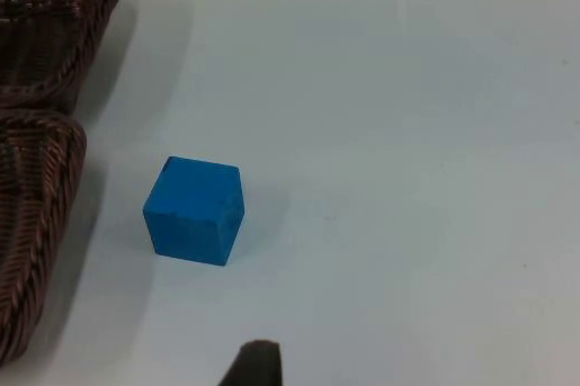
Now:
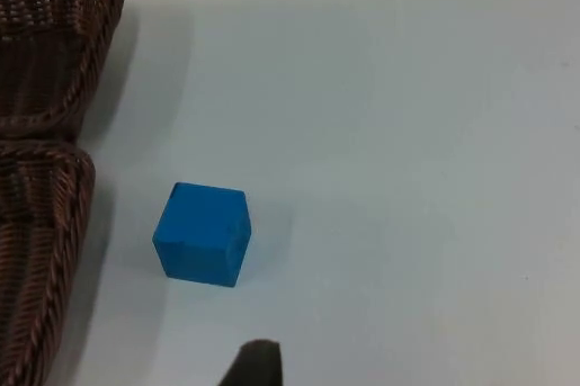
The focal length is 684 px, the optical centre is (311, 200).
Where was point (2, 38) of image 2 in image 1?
[0, 20]
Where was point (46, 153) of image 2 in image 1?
[37, 122]
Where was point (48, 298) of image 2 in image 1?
[32, 261]
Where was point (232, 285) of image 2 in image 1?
[223, 264]
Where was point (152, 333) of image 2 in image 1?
[138, 308]
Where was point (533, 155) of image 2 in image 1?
[531, 147]
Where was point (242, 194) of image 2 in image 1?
[236, 170]
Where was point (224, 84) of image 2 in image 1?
[222, 71]
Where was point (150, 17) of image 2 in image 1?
[149, 5]
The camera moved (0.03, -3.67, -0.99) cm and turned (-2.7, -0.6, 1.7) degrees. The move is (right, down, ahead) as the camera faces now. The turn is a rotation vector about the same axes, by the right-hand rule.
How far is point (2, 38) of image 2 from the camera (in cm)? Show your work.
Same point in image 1: (0, 20)
Lens distortion: small
Corrected for the turn = (0, 20) rotated by (2.7, 0.6, -1.7) degrees = (-1, -5)
Disparity in y = -5 - 38 = -43 px
Pixels from centre = -5 - 200 = -205 px
Depth = (focal length · move down - pixels from centre · move ahead) / disparity = (684 · (-3.67) - (-205) · (-0.99)) / (-43) = (-2510.28 - 202.95) / (-43) = -2713.23 / (-43) = 63.1 cm
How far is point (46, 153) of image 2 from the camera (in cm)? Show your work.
Same point in image 1: (37, 122)
Lens distortion: small
Corrected for the turn = (37, 122) rotated by (2.7, 0.6, -1.7) degrees = (41, 98)
Disparity in y = 98 - 153 = -55 px
Pixels from centre = 98 - 200 = -102 px
Depth = (focal length · move down - pixels from centre · move ahead) / disparity = (684 · (-3.67) - (-102) · (-0.99)) / (-55) = (-2510.28 - 100.98) / (-55) = -2611.26 / (-55) = 47.5 cm
